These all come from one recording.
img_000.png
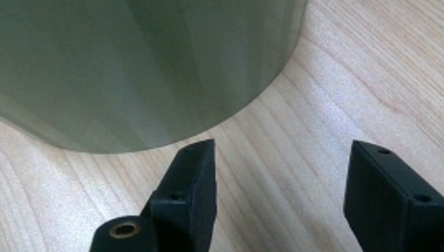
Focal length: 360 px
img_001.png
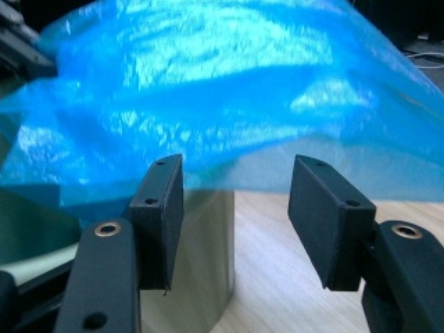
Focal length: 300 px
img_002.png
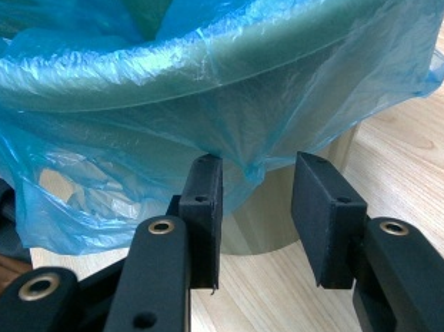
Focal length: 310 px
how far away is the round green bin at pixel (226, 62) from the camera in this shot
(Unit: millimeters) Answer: 80 mm.
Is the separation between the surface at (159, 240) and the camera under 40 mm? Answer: Nope.
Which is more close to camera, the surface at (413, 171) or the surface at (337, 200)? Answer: The surface at (337, 200).
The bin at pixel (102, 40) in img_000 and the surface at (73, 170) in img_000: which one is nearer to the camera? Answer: The bin at pixel (102, 40) in img_000.
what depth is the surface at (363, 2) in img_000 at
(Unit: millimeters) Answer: 169 mm.
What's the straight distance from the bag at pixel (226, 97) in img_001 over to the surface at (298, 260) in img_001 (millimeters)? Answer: 214 mm.
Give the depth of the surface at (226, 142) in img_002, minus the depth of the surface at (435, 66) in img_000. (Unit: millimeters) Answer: -47 mm.
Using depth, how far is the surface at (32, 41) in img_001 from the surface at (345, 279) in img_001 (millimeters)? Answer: 237 mm.
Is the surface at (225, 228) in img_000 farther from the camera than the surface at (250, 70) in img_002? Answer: Yep.
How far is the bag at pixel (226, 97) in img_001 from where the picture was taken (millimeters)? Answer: 152 mm.
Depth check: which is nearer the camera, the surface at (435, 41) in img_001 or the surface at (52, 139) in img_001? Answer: The surface at (52, 139) in img_001.
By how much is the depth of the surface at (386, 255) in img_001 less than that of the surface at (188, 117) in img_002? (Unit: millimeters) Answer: 43 mm.
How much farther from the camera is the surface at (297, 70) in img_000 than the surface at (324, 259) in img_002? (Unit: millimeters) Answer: 75 mm.
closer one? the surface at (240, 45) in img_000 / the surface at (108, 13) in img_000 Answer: The surface at (108, 13) in img_000.
